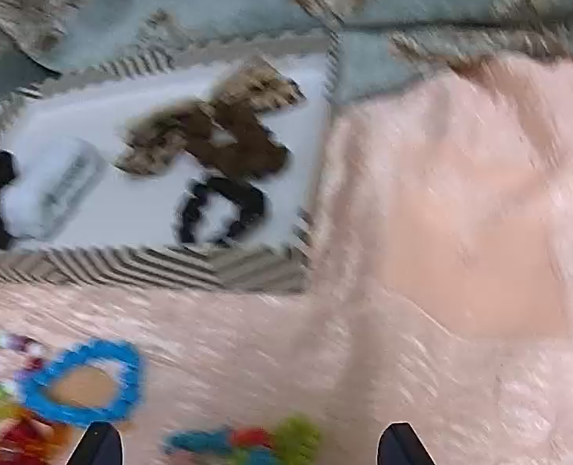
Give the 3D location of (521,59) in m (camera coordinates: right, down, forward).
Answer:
(0.178, -0.136, 0.319)

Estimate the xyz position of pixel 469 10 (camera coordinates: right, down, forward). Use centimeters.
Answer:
(15.9, -19.6, 36.5)

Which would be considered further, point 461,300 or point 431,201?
point 431,201

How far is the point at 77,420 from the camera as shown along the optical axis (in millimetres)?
197

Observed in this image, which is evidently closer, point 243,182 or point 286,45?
point 243,182

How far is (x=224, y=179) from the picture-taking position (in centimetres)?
29.8

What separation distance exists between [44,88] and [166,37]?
0.135 meters

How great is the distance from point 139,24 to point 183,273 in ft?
1.042

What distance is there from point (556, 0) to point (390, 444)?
0.412 m

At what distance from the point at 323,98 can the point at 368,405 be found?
0.243 metres

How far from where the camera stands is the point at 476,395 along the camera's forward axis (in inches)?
7.07

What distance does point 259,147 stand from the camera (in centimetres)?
29.6

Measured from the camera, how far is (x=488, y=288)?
22.1cm

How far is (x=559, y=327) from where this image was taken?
0.195 metres

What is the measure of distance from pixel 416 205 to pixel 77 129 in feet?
1.020

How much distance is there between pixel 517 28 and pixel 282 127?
22.8 cm

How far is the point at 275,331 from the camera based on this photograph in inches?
8.90

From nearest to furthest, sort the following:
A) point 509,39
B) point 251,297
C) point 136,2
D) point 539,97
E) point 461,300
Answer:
point 461,300 < point 251,297 < point 539,97 < point 509,39 < point 136,2

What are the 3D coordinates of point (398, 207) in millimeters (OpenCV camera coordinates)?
(59, -14, 250)

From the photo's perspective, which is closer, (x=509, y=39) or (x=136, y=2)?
(x=509, y=39)

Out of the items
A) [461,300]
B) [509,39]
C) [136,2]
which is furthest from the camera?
[136,2]

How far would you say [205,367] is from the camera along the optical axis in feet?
0.714

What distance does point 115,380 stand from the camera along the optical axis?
220mm
